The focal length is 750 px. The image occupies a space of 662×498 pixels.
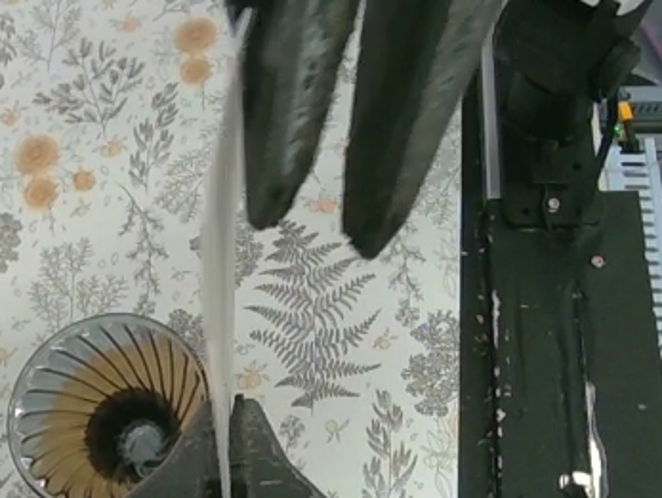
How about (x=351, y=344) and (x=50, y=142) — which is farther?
(x=50, y=142)

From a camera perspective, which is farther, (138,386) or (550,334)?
(550,334)

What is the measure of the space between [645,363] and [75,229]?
447 mm

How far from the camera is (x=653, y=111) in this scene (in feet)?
2.067

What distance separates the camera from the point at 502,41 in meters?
0.541

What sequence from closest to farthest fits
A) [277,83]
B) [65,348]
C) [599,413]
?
1. [277,83]
2. [65,348]
3. [599,413]

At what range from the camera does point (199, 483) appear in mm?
96

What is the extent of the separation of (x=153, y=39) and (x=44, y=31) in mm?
111

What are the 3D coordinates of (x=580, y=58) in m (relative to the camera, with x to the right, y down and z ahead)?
(0.159, -0.122, 0.519)

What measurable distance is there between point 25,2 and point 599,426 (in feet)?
2.096

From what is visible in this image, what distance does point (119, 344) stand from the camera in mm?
408

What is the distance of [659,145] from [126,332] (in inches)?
17.57

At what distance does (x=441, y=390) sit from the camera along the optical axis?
0.541 m

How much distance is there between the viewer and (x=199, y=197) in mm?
620

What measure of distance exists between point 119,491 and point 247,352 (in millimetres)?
192

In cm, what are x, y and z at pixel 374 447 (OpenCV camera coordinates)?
(3.0, 14.0, 52.3)

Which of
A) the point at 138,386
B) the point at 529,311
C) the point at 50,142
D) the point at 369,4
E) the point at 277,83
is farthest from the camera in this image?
the point at 50,142

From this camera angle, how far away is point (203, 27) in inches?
27.68

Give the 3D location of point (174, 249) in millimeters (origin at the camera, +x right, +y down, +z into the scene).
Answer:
(-127, 0, 598)

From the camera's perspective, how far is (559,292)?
570 millimetres

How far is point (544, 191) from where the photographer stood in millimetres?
602

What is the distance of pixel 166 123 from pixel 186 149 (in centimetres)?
3.5

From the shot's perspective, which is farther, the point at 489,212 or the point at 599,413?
the point at 489,212
